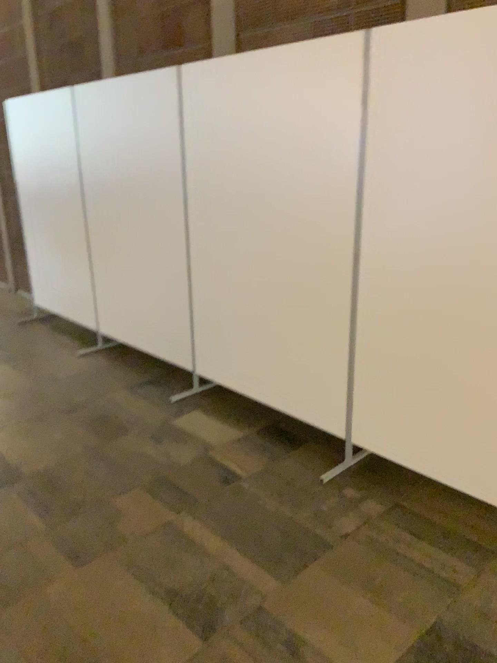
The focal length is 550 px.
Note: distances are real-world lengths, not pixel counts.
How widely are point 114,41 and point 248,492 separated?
3108mm

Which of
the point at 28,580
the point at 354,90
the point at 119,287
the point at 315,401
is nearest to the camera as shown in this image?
the point at 28,580

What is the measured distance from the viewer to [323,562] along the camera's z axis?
213 cm

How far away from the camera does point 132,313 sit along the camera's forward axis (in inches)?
155

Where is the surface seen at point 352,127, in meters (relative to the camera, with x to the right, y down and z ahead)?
(0.42, -0.84, 2.29)

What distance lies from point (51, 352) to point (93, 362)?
466 millimetres

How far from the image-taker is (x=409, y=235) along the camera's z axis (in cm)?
220

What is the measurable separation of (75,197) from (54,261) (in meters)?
0.75

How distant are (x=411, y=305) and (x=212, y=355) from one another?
144cm

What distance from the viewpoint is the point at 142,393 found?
3588 mm

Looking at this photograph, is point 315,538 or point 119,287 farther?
point 119,287

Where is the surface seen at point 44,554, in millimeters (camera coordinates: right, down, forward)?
(-812, 888, 2189)

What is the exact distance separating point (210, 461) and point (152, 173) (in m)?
1.75

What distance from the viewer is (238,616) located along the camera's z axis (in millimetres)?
1879

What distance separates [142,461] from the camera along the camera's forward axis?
2.83 metres

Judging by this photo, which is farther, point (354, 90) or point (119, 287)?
point (119, 287)

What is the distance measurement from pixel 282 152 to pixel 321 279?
62 cm

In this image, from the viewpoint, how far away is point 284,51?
2449 millimetres

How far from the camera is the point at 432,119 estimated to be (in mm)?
2031

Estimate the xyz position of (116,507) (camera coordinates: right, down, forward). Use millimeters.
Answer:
(-591, 791, 2461)

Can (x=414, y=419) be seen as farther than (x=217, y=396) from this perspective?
No

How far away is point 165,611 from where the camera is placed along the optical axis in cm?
190

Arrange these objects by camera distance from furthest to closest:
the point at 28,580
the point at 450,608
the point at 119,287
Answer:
the point at 119,287
the point at 28,580
the point at 450,608
